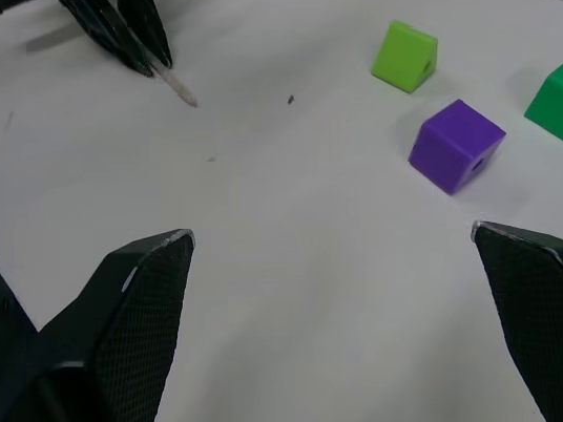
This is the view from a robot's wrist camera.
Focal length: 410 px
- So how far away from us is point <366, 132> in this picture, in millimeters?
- The camera is 223 millimeters from point <366, 132>.
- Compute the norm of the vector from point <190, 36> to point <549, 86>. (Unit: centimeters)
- Straight line: 21.8 centimeters.
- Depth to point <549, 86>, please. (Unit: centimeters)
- It's 21.1 centimeters away.
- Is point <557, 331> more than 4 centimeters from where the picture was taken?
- Yes.
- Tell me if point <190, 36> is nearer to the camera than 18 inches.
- Yes.
